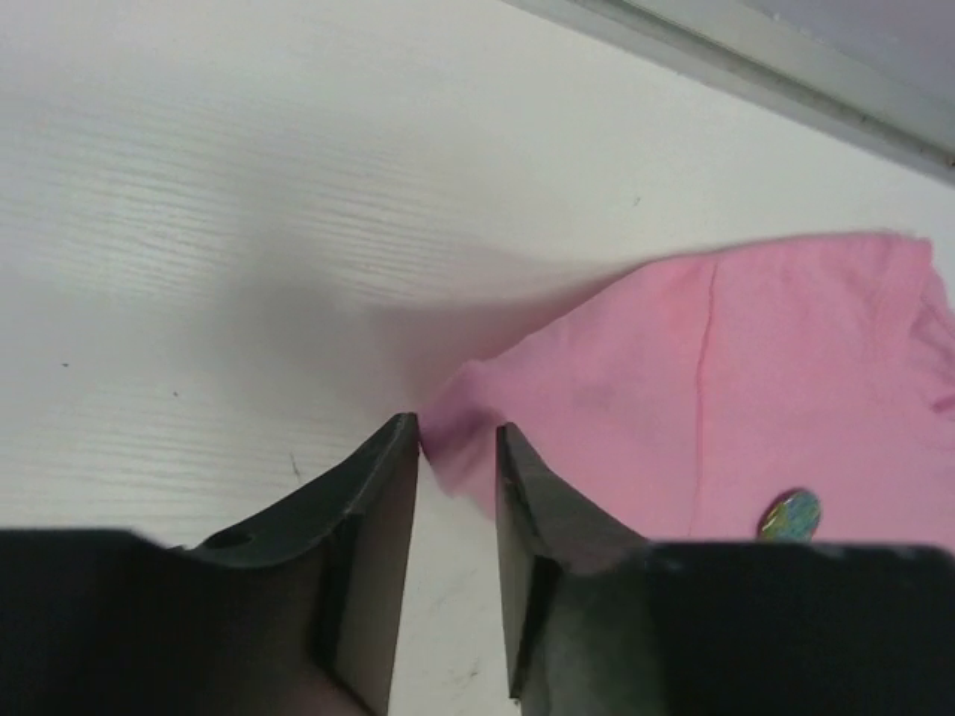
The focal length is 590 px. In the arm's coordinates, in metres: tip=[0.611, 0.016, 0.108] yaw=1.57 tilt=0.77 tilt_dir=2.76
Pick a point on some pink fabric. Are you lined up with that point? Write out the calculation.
Pink fabric: at (724, 381)
Where the gripper would land if lowered straight down: (388, 370)
Offset right in the image ≈ 0.164 m
Offset up in the image ≈ -0.014 m
Image right, in the arm's axes = (cos(yaw), sin(yaw)) = (cos(1.57), sin(1.57)) = (0.001, 1.000)
Image up, in the arm's axes = (-sin(yaw), cos(yaw)) = (-1.000, 0.001)
Move = offset right × image right + offset up × image up = 0.164 × (0.001, 1.000) + (-0.014) × (-1.000, 0.001) = (0.014, 0.164) m
Target = tip + move = (0.611, 0.016) + (0.014, 0.164) = (0.625, 0.180) m
Distance to move = √(0.014² + 0.164²) = 0.165 m
Lined up (within 0.02 m)? 0.165 ≥ 0.02, so no
